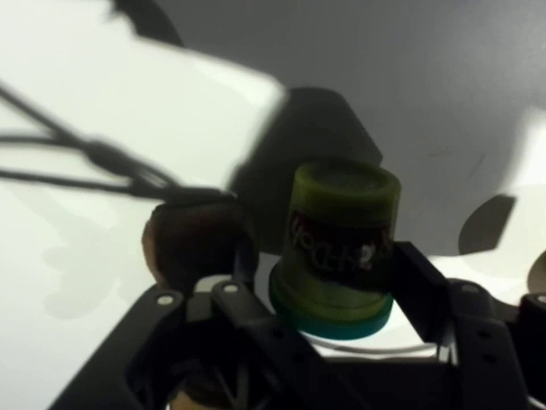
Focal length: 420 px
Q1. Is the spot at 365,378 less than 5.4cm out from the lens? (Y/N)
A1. N

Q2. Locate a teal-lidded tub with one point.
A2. 343,228

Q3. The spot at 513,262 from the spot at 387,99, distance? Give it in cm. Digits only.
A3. 10.8

